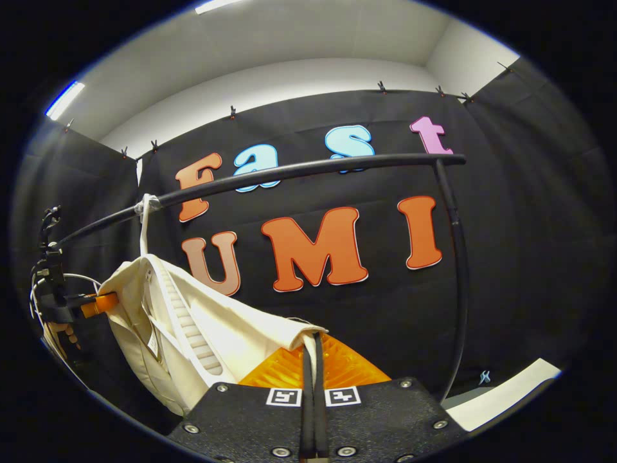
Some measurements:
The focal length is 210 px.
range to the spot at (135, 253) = 32.7in
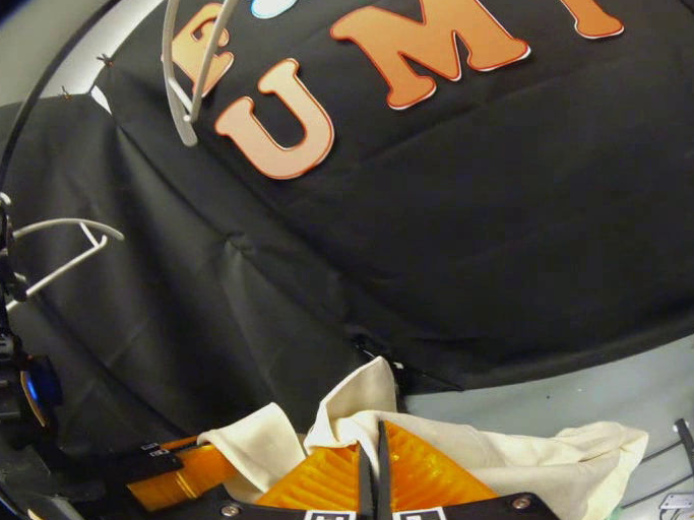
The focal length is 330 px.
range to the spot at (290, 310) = 43.0in
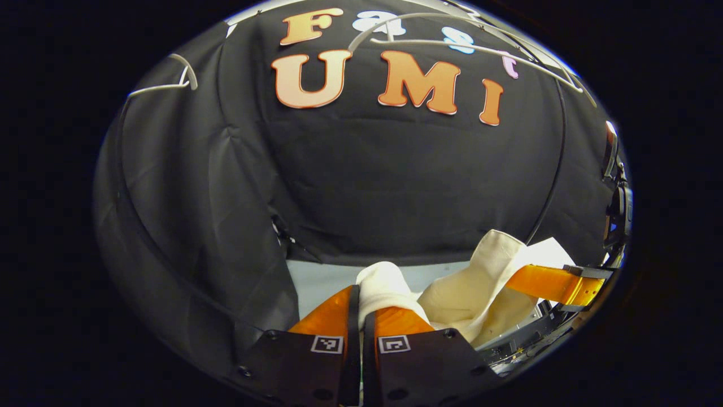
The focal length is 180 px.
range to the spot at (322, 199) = 37.9in
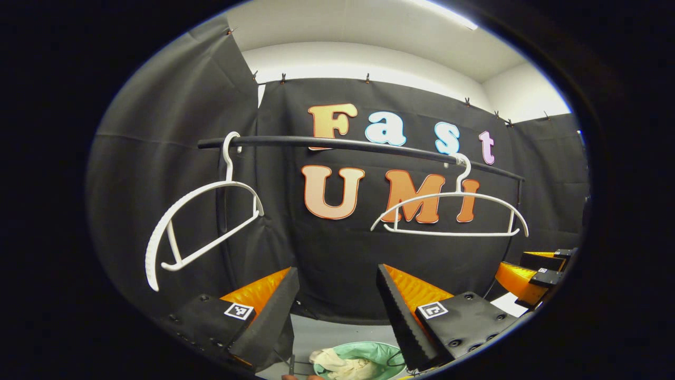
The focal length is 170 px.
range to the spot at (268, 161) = 37.4in
